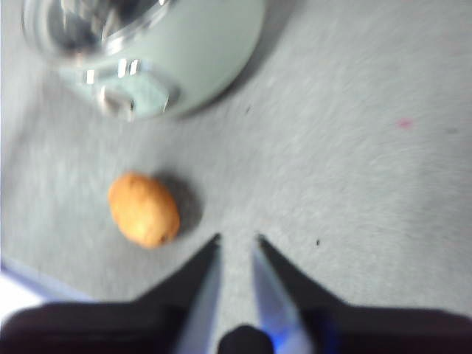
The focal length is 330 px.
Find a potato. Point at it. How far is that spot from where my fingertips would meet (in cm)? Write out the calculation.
Where the fingertips would meet: pixel (241, 240), depth ~ 13.4 cm
Potato: pixel (144, 213), depth ~ 32.7 cm
Ahead = object depth - fingertip depth = 32.7 - 13.4 = 19.3 cm
Right of the fingertips ~ -9.5 cm
Down from the fingertips ~ 1.1 cm
Total distance = sqrt(ahead**2 + right**2 + down**2) = sqrt(19.3**2 + (-9.5)**2 + 1.1**2) = 21.5 cm
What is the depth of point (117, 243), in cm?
39.2
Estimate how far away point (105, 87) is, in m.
0.323
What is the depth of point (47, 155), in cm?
49.1
